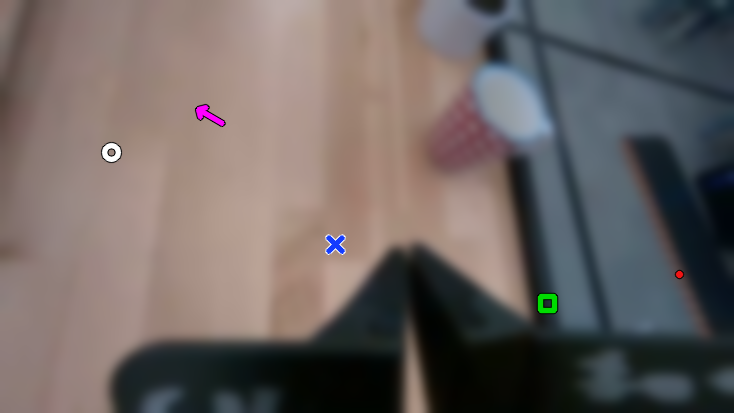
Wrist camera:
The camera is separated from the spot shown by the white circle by 0.299 meters.
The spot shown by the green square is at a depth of 0.409 meters.
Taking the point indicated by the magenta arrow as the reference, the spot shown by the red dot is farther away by 1.547 meters.
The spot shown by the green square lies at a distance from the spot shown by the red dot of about 2.048 meters.
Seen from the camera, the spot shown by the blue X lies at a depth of 0.349 meters.
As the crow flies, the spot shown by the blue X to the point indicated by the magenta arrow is 0.175 meters.
